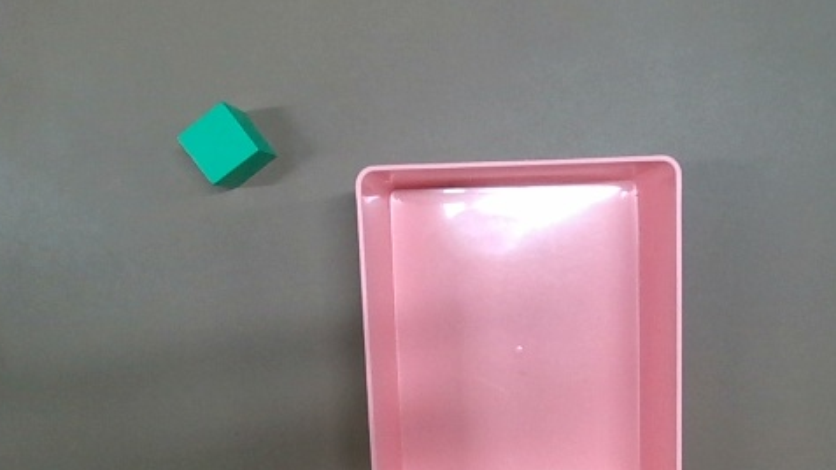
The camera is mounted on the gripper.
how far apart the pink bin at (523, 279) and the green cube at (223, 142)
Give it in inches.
10.8 in.
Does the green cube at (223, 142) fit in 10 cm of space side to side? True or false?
True.
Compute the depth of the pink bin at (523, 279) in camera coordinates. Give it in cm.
60.5 cm.
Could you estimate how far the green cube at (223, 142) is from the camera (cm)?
54.8 cm.
